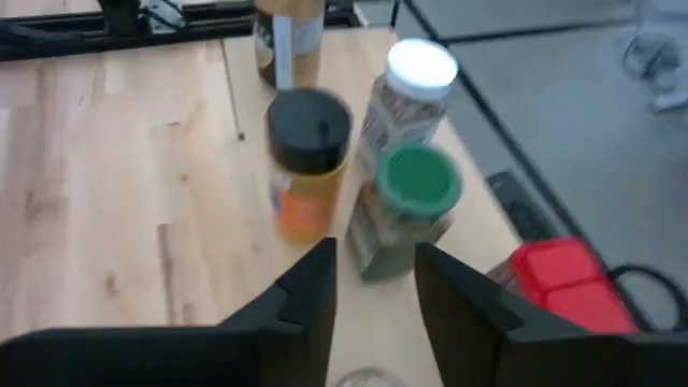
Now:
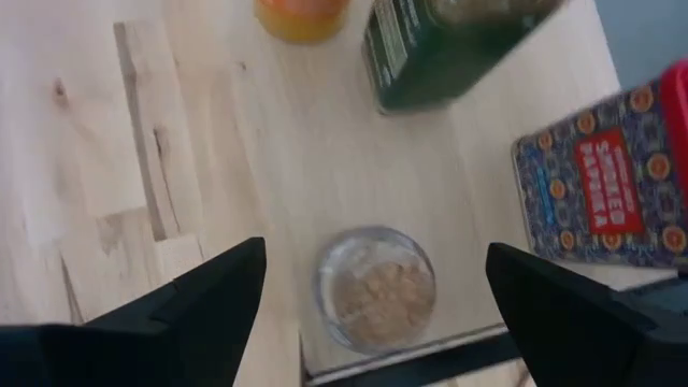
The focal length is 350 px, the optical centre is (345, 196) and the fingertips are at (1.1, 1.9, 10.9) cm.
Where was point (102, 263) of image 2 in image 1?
out of view
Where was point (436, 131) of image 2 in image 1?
[401, 292]
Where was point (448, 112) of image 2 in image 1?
[407, 278]
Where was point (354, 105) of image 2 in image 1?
[343, 280]
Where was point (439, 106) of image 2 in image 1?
[399, 276]
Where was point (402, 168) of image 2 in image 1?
[381, 322]
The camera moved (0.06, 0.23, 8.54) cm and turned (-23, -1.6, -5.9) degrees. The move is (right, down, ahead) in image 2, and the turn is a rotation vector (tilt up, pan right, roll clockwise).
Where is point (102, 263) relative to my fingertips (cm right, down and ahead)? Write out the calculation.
Same point in image 1: out of view, so can't triangulate
Depth ≈ 27.8 cm
Right of the camera ≈ -19.6 cm
Down from the camera ≈ 5.4 cm
From the fingertips = (right, down, depth) − fingertips = (-19.6, 5.4, 27.8) − (1.1, 1.9, 10.9) = (-20.7, 3.5, 16.9) cm
Would the fingertips close on that exact spot? no
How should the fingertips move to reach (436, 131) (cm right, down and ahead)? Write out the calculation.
Same point in image 1: (401, 292)
Lens distortion: small
With the camera's turn undone = (401, 292) rotated by (23, 1.6, 5.9) degrees = (407, 155)
Parallax in x = 407 − 436 = -29 px
Pixels from centre = 407 − 345 = 62 px
Depth = (focal length × move right − pixels from centre × move ahead) ÷ parallax = (350 × 0.06 − 62 × 8.54) ÷ (-29) = (21 − 529.48) ÷ (-29) = -508.48 ÷ (-29) = 17.5 cm
Right of the camera = (x − centre x) × depth ÷ focal length = (436 − 345) × 17.5 ÷ 350 = 4.5 cm
Down from the camera = (y − centre y) × depth ÷ focal length = (131 − 196) × 17.5 ÷ 350 = -3.2 cm
From the fingertips = (right, down, depth) − fingertips = (4.5, -3.2, 17.5) − (1.1, 1.9, 10.9) = (3.4, -5.1, 6.6) cm
Would the fingertips close on that exact spot? no
